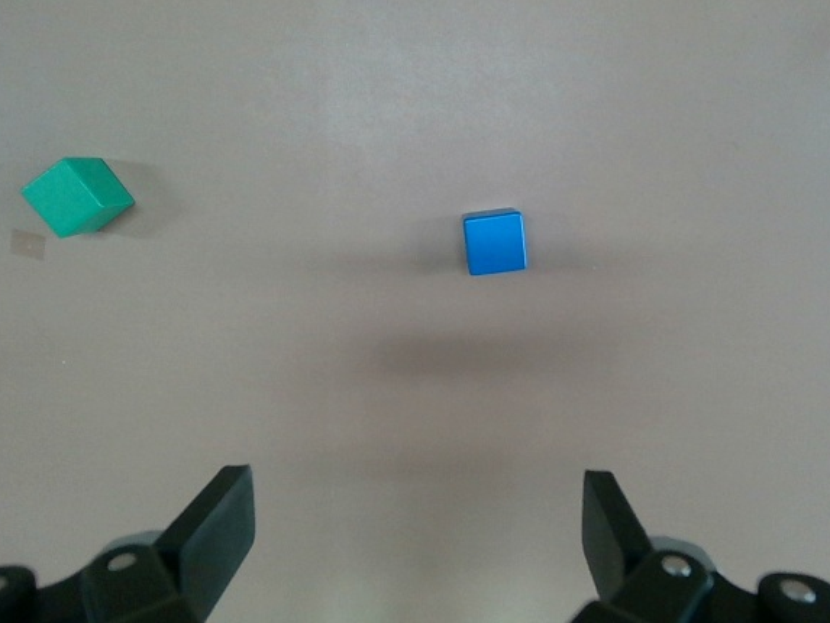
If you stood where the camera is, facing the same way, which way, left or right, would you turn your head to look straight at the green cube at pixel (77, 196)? left
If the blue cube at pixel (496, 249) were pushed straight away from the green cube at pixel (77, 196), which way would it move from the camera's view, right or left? right
